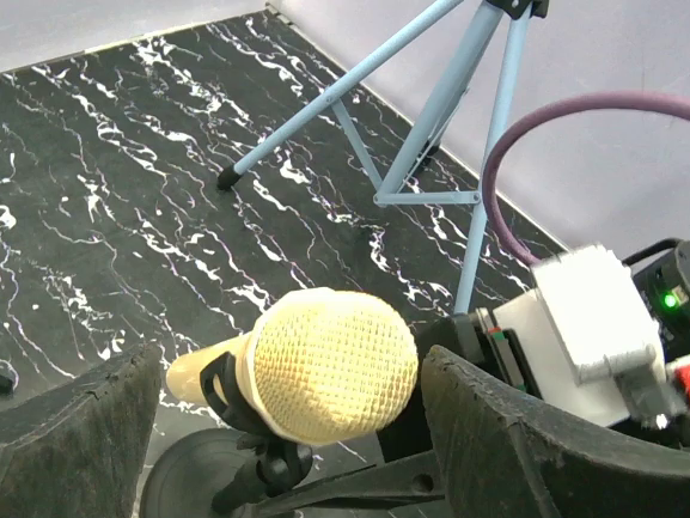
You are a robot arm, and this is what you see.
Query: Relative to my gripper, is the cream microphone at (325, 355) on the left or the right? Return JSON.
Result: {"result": "right"}
